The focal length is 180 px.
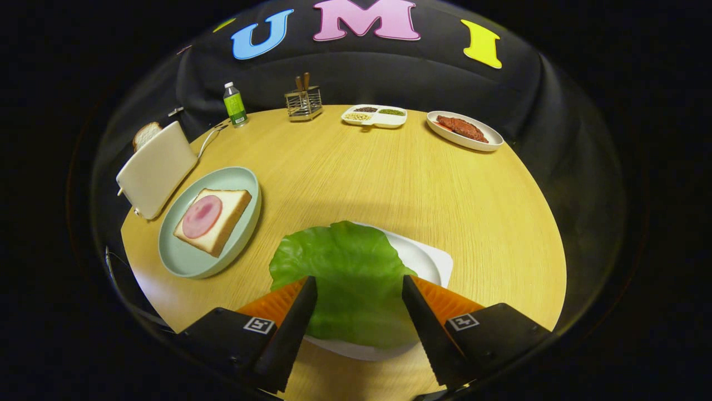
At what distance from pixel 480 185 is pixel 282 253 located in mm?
294

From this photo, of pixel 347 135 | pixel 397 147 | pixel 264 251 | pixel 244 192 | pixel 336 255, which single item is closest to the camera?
pixel 336 255

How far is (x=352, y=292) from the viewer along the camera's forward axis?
0.429 ft

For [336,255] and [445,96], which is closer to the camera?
[336,255]

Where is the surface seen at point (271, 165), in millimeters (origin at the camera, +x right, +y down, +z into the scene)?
(-161, -87, 291)

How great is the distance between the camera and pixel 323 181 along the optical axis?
256 mm

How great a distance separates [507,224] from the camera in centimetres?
19.4

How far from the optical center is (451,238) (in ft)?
0.609

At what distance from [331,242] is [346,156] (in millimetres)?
198

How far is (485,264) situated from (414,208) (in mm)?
118

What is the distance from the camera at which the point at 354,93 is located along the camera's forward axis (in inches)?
20.71

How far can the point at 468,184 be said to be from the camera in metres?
0.249

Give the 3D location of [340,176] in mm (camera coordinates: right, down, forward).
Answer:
(-31, -52, 263)

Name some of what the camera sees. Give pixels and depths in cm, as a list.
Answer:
- floppy green lettuce leaf (344, 273): 14.1 cm

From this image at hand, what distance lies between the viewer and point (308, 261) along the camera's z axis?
0.149 m

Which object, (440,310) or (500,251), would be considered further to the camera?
(500,251)

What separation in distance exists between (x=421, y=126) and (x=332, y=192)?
328 mm

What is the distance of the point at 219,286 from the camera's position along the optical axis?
14.2 centimetres
